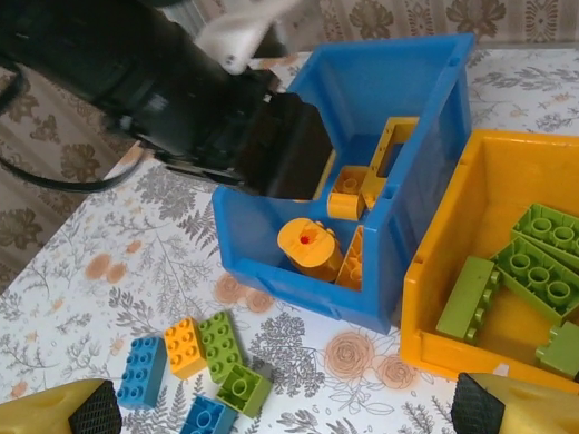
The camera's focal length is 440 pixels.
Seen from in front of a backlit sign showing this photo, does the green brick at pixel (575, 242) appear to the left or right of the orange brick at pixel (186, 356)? right
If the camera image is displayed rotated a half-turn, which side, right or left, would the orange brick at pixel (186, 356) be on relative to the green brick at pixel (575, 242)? right
